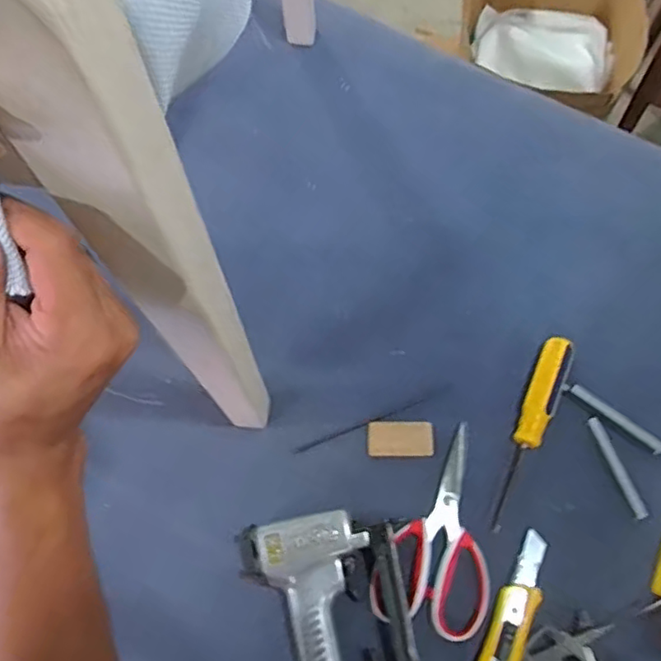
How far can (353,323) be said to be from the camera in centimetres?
63.8

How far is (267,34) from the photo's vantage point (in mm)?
807

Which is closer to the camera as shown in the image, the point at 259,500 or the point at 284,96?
the point at 259,500

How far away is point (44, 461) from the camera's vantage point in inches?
11.53

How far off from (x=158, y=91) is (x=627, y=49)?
1.367 metres

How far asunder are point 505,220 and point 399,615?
0.467 m

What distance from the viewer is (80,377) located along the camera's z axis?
0.869ft

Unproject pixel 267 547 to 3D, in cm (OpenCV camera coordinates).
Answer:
(-5.4, 18.5, 52.6)

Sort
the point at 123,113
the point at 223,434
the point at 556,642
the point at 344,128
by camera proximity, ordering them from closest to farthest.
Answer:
the point at 123,113 < the point at 556,642 < the point at 223,434 < the point at 344,128

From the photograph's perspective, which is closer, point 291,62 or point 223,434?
point 223,434

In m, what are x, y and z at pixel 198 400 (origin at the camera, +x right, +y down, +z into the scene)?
(-0.129, 0.070, 0.624)

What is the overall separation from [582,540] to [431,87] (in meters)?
0.559

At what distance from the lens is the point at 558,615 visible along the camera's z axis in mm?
529

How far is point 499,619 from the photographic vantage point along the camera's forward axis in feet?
1.736

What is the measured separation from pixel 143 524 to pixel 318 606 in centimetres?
17.8

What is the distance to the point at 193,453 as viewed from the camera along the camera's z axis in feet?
1.960

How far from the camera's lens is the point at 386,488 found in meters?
0.578

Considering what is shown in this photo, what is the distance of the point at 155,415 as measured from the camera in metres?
0.608

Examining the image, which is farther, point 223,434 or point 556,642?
point 223,434

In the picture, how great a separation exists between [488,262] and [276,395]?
304 mm

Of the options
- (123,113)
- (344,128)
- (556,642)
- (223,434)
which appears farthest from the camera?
(344,128)

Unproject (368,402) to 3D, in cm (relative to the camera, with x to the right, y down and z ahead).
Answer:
(3.7, 7.1, 61.0)

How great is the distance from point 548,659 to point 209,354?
15.00 inches
